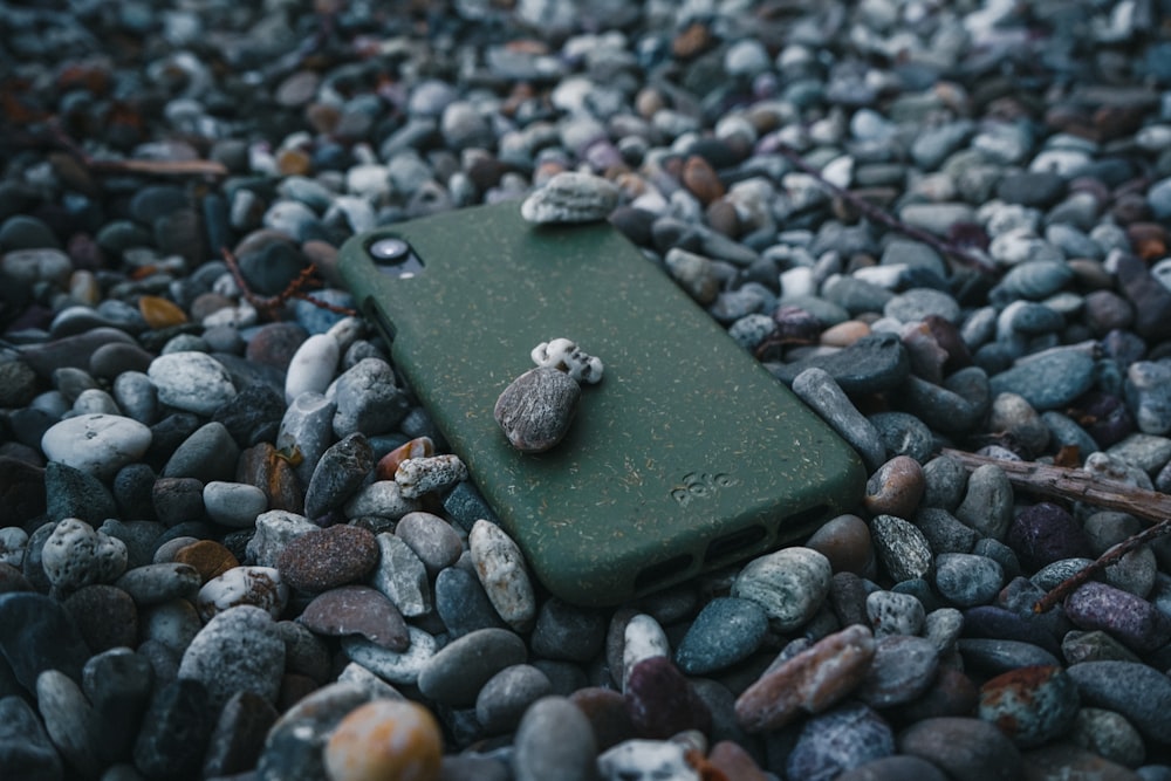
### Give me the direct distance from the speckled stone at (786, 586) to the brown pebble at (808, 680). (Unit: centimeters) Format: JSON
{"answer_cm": 2.9}

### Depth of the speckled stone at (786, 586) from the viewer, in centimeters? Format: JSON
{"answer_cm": 36.1}

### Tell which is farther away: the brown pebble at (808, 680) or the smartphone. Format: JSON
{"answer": "smartphone"}

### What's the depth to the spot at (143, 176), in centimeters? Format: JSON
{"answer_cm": 55.9}

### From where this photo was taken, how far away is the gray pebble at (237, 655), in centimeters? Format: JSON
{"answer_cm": 34.7}

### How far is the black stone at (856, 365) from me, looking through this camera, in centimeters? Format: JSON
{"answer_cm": 42.3}

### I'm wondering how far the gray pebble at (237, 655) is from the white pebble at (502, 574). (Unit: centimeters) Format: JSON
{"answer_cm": 6.4}

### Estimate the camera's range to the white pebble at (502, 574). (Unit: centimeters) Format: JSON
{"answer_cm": 36.6}

